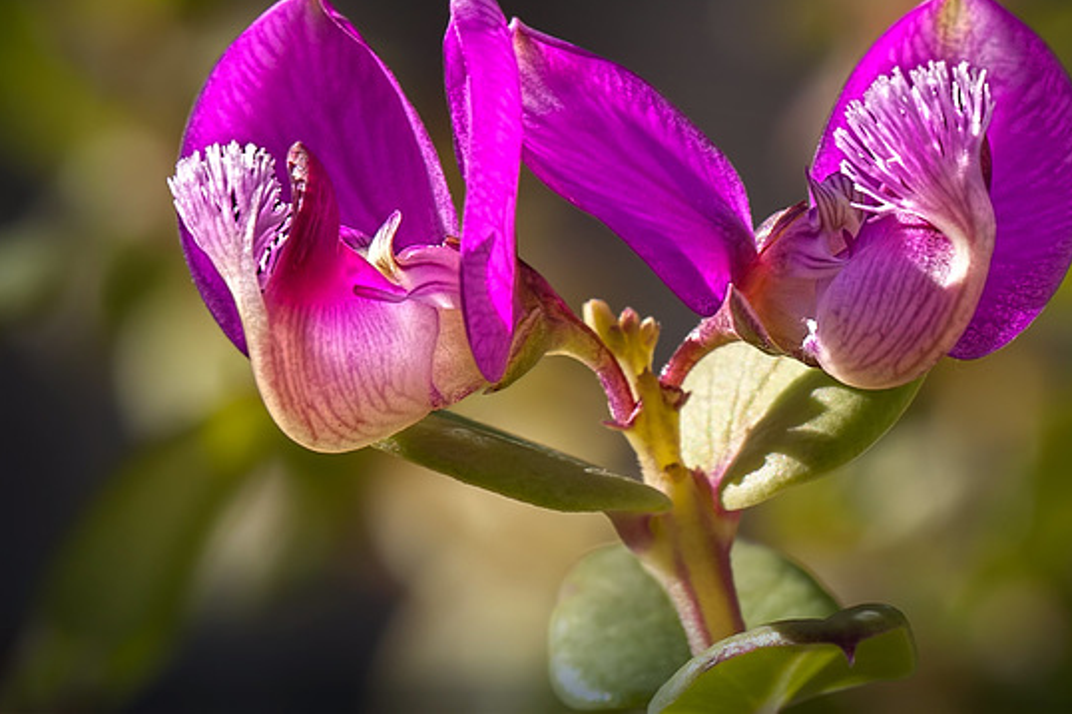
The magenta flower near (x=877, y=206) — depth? About 0.075 meters.
